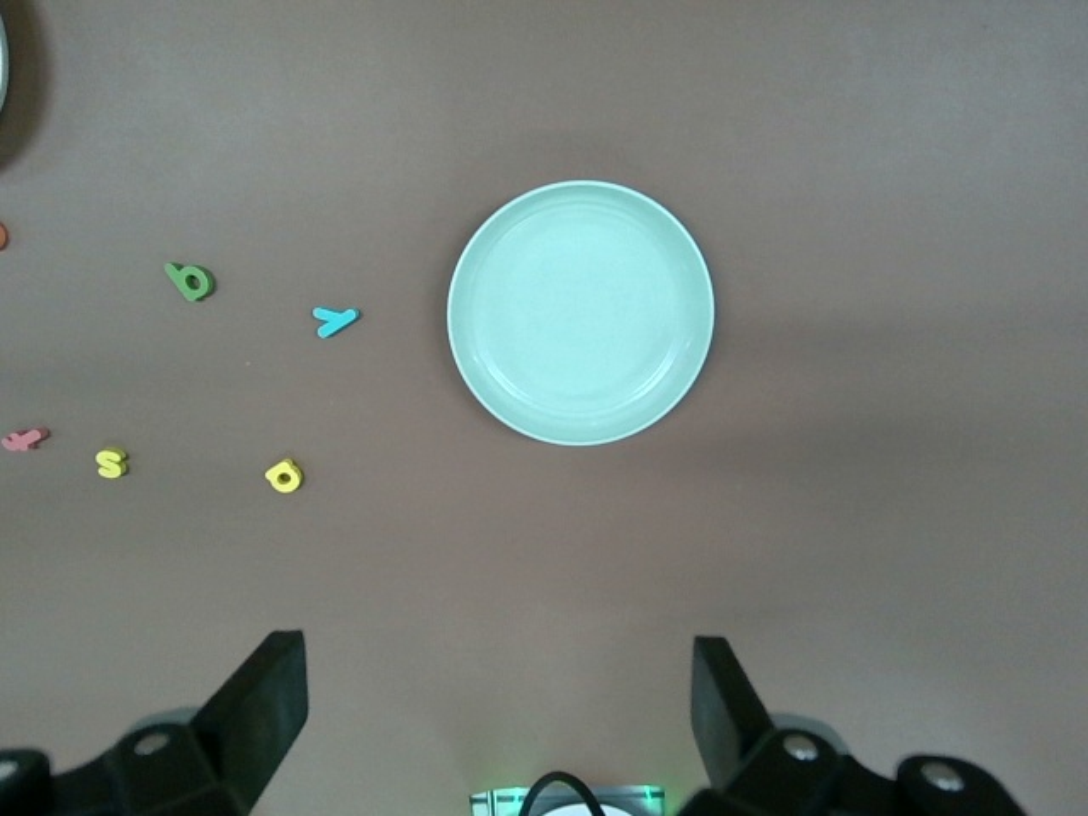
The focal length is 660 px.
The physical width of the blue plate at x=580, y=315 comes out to 19.7 cm.
